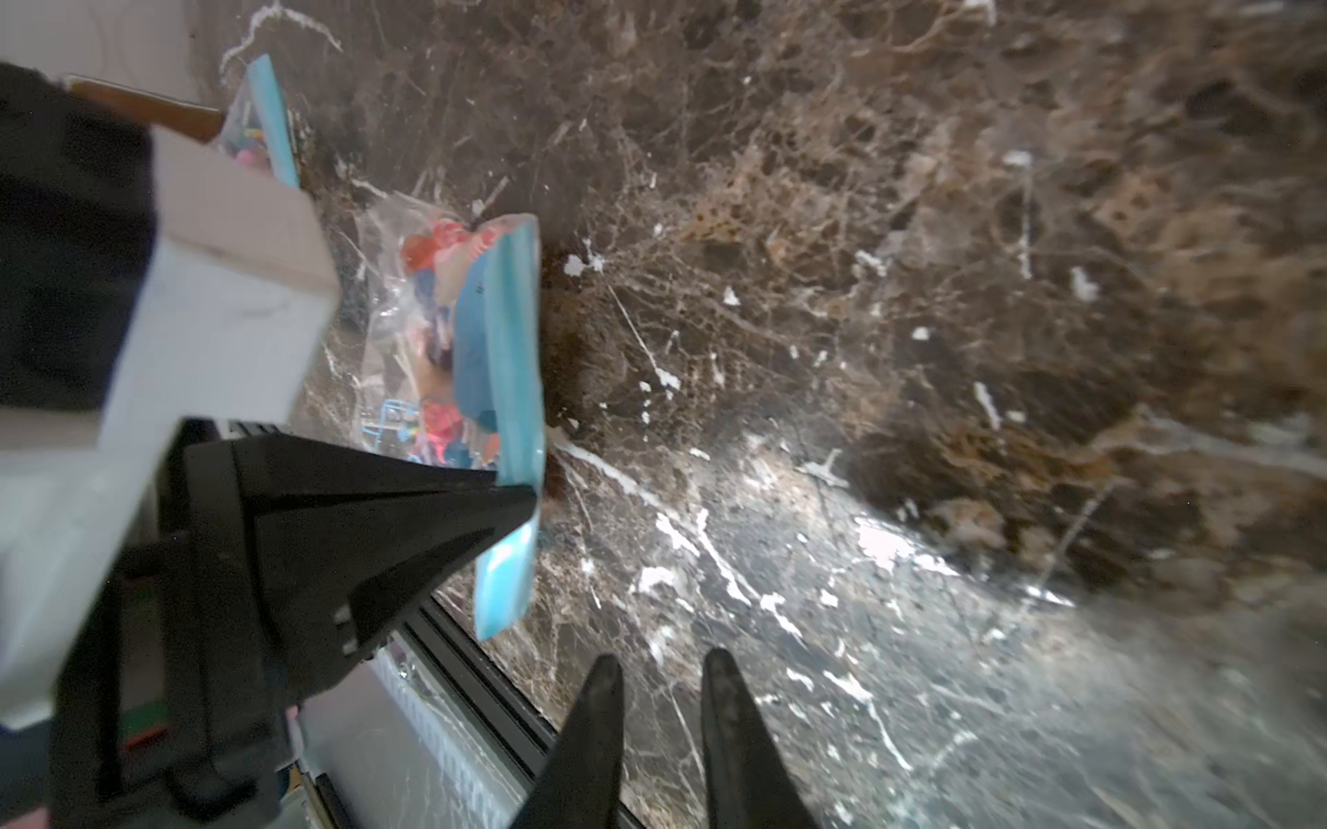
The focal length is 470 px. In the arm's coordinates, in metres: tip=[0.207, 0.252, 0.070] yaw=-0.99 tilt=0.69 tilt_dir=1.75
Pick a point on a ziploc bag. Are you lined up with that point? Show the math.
Ziploc bag: pixel (449, 395)
Going straight down, the gripper lands at: (784, 552)
Error right in the picture ≈ -0.127 m
Error up in the picture ≈ 0.036 m
Picture right, in the arm's axes = (cos(yaw), sin(yaw)) = (cos(-0.99), sin(-0.99)) = (0.549, -0.836)
Picture up, in the arm's axes = (-sin(yaw), cos(yaw)) = (0.836, 0.549)
Move = error right * picture right + error up * picture up = -0.127 * (0.549, -0.836) + 0.036 * (0.836, 0.549) = (-0.040, 0.126) m
Target = tip + move = (0.207, 0.252) + (-0.040, 0.126) = (0.167, 0.378) m
Distance to move = sqrt((-0.040)^2 + 0.126^2) = 0.132 m
Lined up (within 0.02 m)? 0.132 >= 0.02, so no
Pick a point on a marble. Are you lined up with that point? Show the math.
Marble: pixel (933, 340)
Going straight down, the gripper lands at: (784, 552)
Error right in the picture ≈ 0.033 m
Error up in the picture ≈ 0.062 m
Picture right, in the arm's axes = (cos(yaw), sin(yaw)) = (cos(-0.99), sin(-0.99)) = (0.549, -0.836)
Picture up, in the arm's axes = (-sin(yaw), cos(yaw)) = (0.836, 0.549)
Move = error right * picture right + error up * picture up = 0.033 * (0.549, -0.836) + 0.062 * (0.836, 0.549) = (0.070, 0.006) m
Target = tip + move = (0.207, 0.252) + (0.070, 0.006) = (0.277, 0.258) m
Distance to move = sqrt(0.070^2 + 0.006^2) = 0.070 m
Lined up (within 0.02 m)? 0.070 >= 0.02, so no
